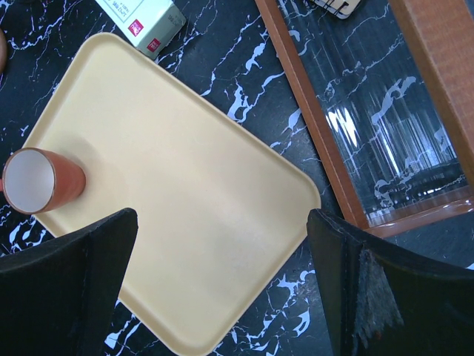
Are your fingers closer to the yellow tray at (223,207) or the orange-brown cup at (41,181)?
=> The yellow tray.
